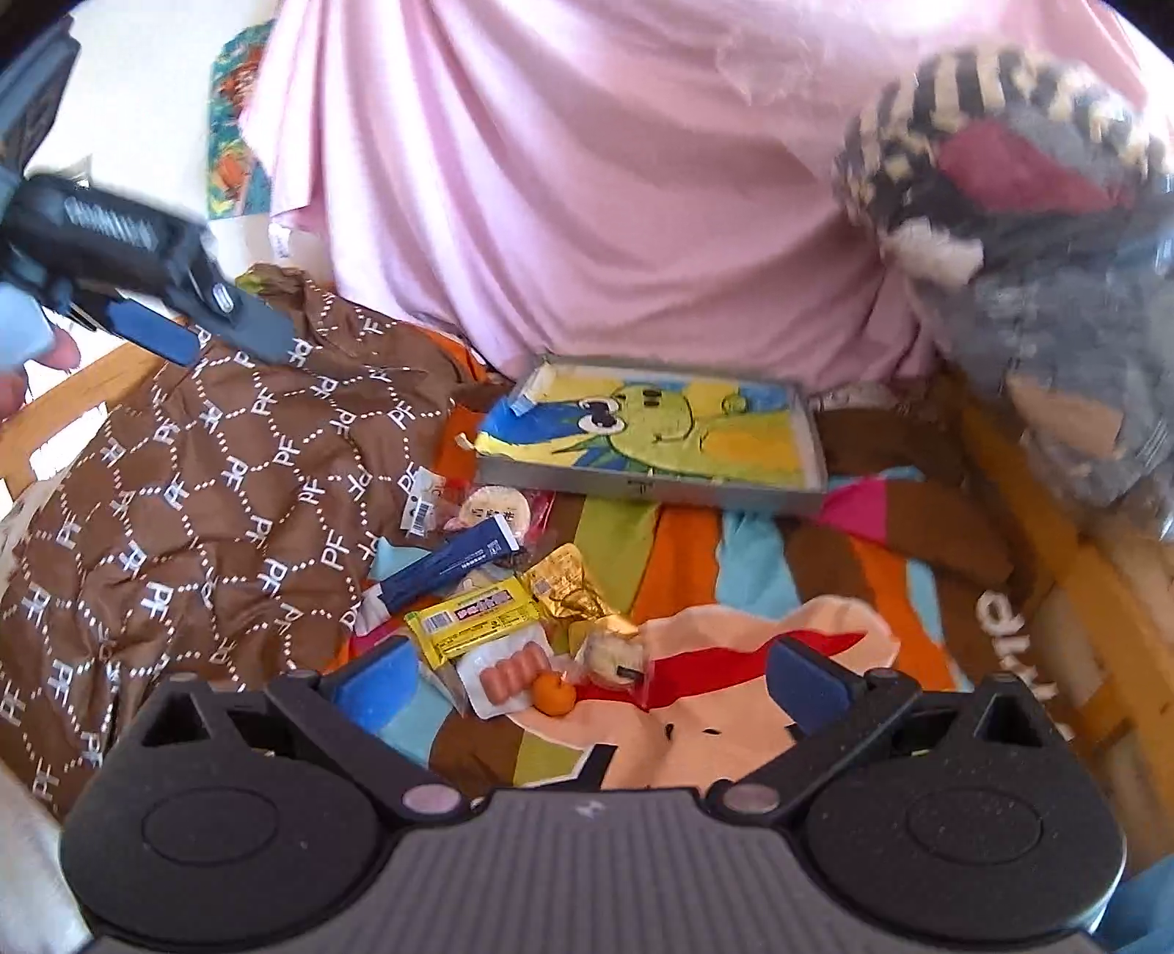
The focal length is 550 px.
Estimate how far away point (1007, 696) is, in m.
0.067
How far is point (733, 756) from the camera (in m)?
0.345
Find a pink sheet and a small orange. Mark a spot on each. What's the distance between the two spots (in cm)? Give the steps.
Pink sheet: pixel (564, 177), depth ≈ 59.8 cm
Small orange: pixel (552, 693), depth ≈ 41.5 cm
Difference in the image plane ≈ 56.8 cm
Depth difference = 59.8 - 41.5 = 18.3 cm
Total distance = √(difference in the image plane² + depth difference²) = √(56.8² + 18.3²) = 59.7 cm
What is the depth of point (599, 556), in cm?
51.6
